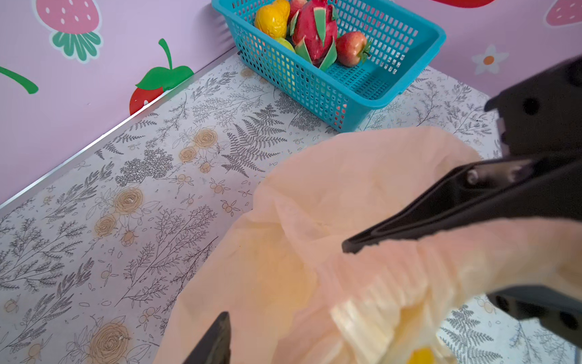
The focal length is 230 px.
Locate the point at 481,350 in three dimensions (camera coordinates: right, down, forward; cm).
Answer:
(24.0, 19.8, 27.6)

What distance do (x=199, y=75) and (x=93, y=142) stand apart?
226mm

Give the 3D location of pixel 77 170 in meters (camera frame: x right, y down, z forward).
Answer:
(-0.331, -0.016, 0.352)

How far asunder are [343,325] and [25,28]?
17.67 inches

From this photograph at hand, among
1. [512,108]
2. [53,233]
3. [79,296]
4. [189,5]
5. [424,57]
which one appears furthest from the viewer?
[189,5]

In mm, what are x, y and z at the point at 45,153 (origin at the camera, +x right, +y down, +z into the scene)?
(-378, -41, 349)

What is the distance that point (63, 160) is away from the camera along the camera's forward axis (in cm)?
37.2

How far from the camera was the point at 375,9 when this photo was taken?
0.465m

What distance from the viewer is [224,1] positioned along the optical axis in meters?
0.422

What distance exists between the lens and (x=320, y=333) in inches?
2.39

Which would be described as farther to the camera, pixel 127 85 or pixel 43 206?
pixel 127 85

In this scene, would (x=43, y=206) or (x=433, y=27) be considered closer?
(x=43, y=206)

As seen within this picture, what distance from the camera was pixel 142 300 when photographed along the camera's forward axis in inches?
10.81

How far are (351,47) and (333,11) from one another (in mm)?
71

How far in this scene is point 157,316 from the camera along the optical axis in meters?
0.268

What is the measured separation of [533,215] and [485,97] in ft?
1.940

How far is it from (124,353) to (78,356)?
50 mm

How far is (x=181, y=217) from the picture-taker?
32.8 cm

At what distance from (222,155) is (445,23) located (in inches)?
22.44

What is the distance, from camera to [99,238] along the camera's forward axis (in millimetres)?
306

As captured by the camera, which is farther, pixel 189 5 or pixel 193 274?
pixel 189 5

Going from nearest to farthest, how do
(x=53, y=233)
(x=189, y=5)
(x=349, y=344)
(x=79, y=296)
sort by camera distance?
(x=349, y=344), (x=79, y=296), (x=53, y=233), (x=189, y=5)

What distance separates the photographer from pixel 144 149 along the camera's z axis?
37.9 centimetres
